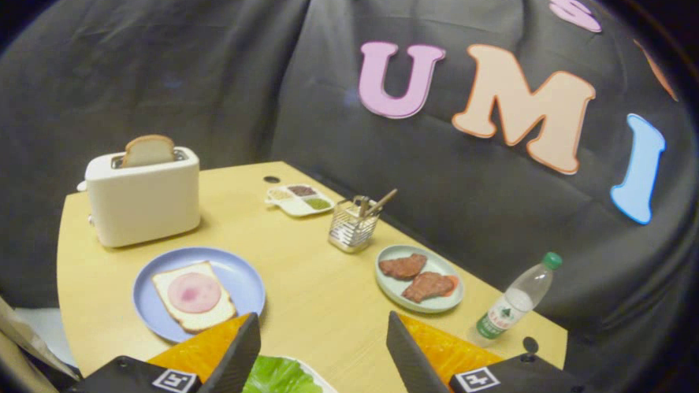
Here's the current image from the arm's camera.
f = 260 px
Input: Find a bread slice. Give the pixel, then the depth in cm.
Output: [148, 150], 32.8 centimetres
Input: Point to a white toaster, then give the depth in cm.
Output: [143, 197], 33.7 centimetres
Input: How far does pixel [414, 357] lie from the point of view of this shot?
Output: 8.9 centimetres
